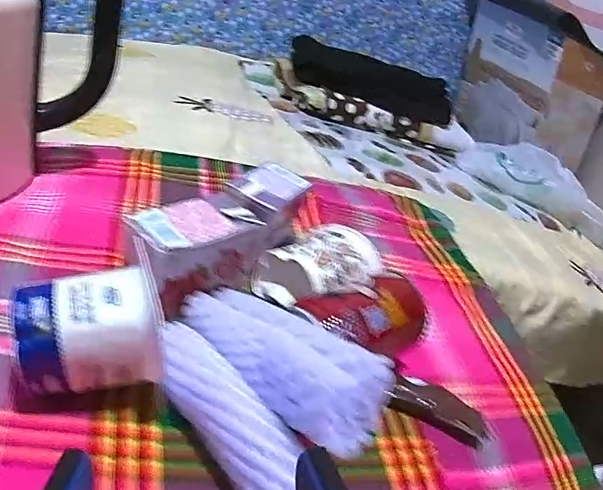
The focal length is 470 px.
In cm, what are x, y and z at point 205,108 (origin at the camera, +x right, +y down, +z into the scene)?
(-17.6, -27.6, 89.0)

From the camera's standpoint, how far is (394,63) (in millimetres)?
1464

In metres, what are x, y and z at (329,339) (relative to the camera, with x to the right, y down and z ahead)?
(0.012, 0.039, 0.193)

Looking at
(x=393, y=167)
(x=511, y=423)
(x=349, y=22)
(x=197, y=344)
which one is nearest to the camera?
(x=197, y=344)

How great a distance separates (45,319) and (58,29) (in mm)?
1313

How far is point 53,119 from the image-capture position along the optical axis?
1.071ft

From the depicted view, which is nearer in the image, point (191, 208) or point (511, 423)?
point (191, 208)

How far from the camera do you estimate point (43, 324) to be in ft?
0.52

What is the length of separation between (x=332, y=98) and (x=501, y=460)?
96.3 centimetres

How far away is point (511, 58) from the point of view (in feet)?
4.11

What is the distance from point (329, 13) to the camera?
4.355 ft

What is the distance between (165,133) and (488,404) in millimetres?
604

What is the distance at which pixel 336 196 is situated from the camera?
456 mm

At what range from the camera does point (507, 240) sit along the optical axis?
822 mm

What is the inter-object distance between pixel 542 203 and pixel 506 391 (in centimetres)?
95.8

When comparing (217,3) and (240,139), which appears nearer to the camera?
(240,139)

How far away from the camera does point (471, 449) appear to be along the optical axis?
24.2cm

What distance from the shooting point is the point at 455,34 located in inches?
57.03

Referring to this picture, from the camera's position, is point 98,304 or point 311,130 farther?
point 311,130

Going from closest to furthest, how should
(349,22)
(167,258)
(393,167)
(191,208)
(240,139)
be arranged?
1. (167,258)
2. (191,208)
3. (240,139)
4. (393,167)
5. (349,22)

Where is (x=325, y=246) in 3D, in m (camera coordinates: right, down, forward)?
(0.016, 0.000, 0.299)

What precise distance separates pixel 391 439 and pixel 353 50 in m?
1.39

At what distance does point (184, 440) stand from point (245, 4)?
1.34m
